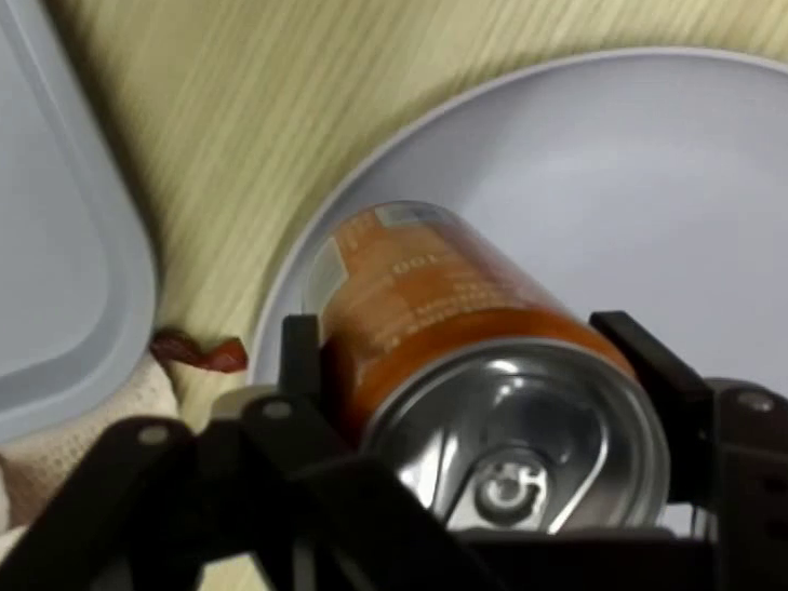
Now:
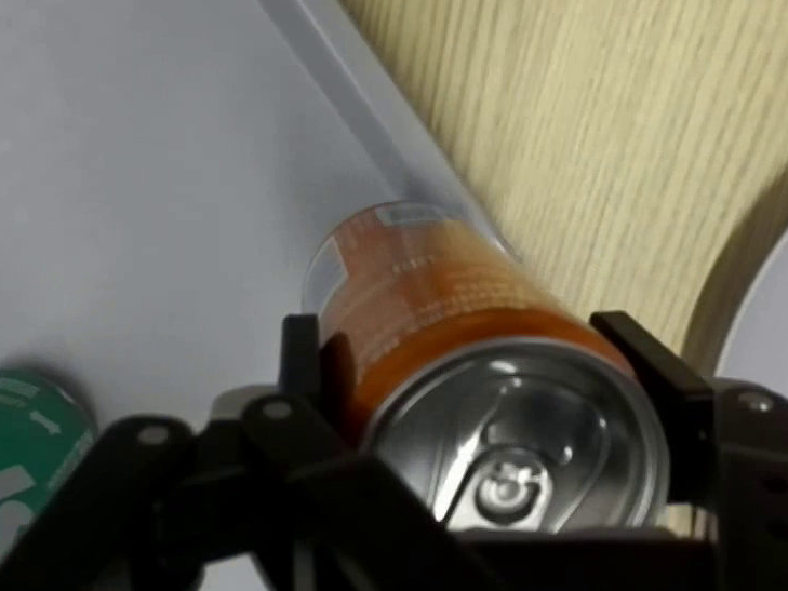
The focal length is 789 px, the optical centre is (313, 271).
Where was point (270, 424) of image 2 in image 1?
on the gripper
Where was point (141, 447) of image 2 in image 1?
on the gripper
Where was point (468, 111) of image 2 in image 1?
out of view
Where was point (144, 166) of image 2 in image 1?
out of view
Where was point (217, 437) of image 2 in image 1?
on the gripper
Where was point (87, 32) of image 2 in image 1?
out of view
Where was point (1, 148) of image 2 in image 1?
out of view
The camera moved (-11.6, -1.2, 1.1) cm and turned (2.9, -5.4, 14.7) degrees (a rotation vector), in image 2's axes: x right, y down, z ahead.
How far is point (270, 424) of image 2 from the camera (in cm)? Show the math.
Match in image 1: it moves with the camera, so can't triangulate
Depth ≈ 11.6 cm
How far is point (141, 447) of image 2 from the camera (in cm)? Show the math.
Match in image 1: it moves with the camera, so can't triangulate
Depth ≈ 11.2 cm
